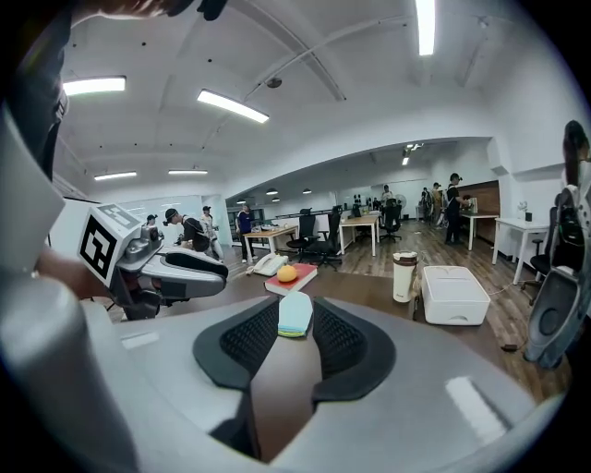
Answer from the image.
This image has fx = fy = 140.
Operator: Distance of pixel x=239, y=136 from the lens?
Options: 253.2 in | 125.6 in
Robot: 125.6 in
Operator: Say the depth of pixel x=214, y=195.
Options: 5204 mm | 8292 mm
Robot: 5204 mm
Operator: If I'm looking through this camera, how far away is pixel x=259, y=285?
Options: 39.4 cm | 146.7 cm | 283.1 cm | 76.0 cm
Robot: 76.0 cm
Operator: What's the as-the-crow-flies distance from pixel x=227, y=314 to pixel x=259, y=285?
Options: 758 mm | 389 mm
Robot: 758 mm
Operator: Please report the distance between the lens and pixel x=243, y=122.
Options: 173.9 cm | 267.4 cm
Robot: 267.4 cm
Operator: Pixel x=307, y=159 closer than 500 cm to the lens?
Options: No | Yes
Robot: Yes
